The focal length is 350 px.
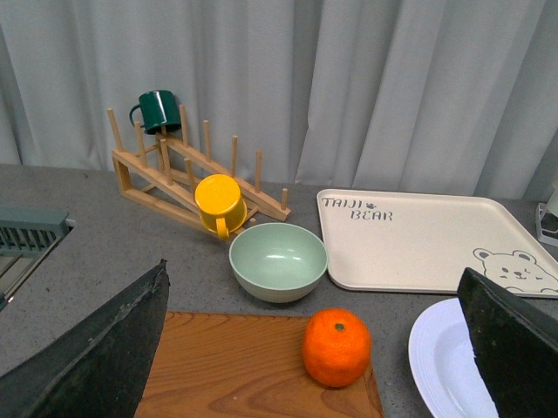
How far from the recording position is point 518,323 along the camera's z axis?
7.6cm

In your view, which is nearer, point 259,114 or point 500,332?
point 500,332

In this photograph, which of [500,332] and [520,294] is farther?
[520,294]

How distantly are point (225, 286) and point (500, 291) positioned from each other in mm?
439

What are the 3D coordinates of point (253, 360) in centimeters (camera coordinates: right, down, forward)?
(-2.9, 16.5, 39.2)

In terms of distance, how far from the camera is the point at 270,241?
0.541 meters

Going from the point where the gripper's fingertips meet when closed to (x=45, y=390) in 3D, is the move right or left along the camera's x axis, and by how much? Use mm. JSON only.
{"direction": "left", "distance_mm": 49}

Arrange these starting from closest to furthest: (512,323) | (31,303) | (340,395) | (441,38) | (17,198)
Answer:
(512,323)
(340,395)
(31,303)
(441,38)
(17,198)

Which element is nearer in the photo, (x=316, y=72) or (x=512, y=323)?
(x=512, y=323)

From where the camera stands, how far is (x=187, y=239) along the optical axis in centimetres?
58.3

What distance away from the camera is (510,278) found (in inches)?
21.58

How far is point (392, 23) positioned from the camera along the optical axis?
1.938 feet

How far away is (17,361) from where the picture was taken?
15.00 inches

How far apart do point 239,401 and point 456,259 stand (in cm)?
42.4

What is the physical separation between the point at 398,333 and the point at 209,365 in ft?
0.786

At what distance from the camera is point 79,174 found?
754mm

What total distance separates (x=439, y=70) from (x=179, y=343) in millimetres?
621

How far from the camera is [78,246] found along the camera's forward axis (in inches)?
21.85

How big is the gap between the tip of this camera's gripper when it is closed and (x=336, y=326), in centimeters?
27.2

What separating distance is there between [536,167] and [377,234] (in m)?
0.410

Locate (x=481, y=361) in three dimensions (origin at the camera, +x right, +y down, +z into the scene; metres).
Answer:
(0.052, 0.038, 0.089)

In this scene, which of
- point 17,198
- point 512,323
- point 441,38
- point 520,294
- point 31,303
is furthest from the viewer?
point 17,198

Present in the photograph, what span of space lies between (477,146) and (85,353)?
2.602 ft

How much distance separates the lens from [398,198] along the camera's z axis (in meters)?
0.744

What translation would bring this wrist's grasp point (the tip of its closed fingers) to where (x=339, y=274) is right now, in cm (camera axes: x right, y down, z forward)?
(8.2, 7.4, 42.7)

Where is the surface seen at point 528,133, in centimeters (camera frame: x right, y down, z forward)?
(50.1, -16.1, 69.0)

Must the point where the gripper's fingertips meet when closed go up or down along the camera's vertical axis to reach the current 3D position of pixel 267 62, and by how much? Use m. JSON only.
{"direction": "up", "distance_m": 0.290}
